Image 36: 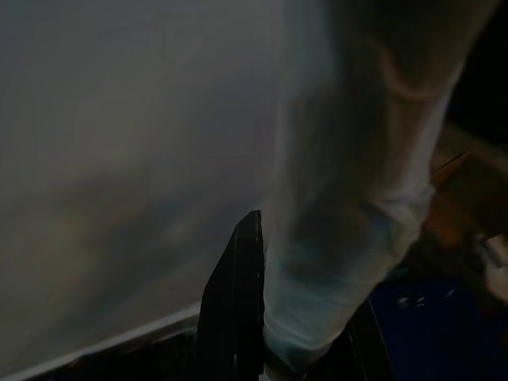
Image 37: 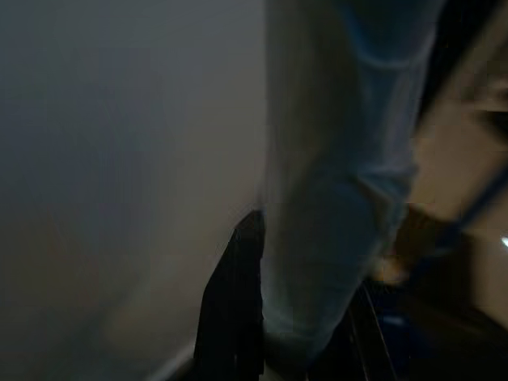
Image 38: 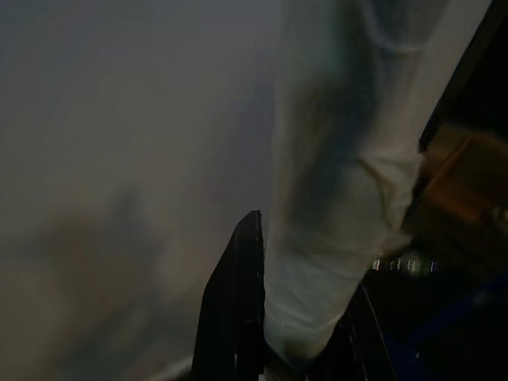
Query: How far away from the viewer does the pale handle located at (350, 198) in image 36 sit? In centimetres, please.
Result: ~5.3 centimetres
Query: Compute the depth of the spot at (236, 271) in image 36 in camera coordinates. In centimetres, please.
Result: ~7.5 centimetres
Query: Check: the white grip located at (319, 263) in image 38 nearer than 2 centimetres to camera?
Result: no
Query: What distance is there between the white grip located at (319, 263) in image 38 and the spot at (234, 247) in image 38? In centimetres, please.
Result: ~3.0 centimetres
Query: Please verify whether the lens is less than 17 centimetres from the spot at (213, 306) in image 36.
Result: yes
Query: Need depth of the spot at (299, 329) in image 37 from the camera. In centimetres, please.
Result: ~6.1 centimetres
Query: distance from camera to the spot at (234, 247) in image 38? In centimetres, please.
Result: ~8.2 centimetres
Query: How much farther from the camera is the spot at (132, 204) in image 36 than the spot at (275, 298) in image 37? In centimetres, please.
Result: 26.6 centimetres
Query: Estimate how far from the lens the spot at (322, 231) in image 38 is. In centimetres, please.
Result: ~5.6 centimetres
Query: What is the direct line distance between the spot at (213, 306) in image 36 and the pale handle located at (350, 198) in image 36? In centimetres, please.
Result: ~3.7 centimetres
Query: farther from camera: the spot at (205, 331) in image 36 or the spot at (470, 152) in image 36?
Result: the spot at (470, 152) in image 36
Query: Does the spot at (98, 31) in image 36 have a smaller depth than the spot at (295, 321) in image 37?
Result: no
